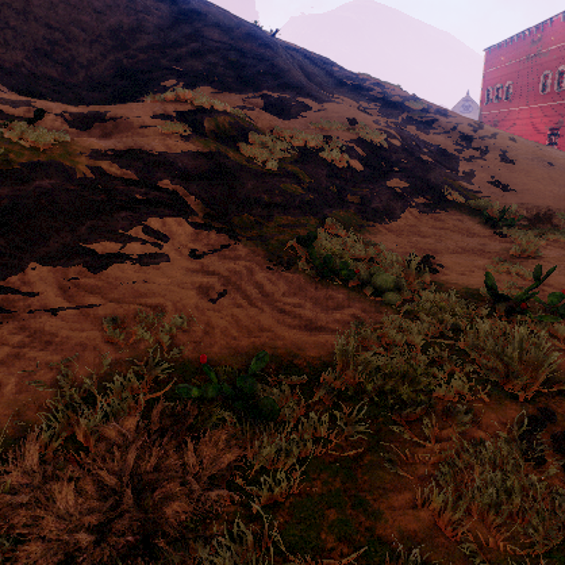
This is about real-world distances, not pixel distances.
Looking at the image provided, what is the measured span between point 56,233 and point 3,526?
3.13m

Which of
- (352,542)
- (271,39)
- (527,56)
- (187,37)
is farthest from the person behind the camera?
(527,56)

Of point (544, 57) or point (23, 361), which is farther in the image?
point (544, 57)

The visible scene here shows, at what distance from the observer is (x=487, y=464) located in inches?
98.7

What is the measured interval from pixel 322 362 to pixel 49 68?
11.7 metres

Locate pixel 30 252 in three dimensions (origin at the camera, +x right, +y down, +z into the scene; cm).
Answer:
(-235, -32, 429)

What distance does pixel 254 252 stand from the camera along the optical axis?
574 cm

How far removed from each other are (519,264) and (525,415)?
442 centimetres

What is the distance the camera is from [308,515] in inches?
91.9

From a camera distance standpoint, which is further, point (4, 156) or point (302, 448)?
point (4, 156)

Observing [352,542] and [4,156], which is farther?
[4,156]

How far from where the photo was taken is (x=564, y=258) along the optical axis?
7.07m

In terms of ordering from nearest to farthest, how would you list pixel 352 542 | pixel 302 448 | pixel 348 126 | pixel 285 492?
pixel 352 542 < pixel 285 492 < pixel 302 448 < pixel 348 126

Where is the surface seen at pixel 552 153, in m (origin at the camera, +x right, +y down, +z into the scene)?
(10.82, -5.19, 16.07)

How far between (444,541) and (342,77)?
763 inches

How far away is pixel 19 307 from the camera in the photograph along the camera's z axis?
374cm

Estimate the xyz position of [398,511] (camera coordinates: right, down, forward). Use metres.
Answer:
(0.62, 1.19, 2.35)

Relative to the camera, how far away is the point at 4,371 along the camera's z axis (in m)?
3.19

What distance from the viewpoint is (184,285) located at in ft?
15.1

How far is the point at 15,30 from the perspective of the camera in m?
11.0

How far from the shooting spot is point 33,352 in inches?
134

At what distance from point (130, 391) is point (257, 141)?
6617mm

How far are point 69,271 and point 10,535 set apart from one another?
250 centimetres
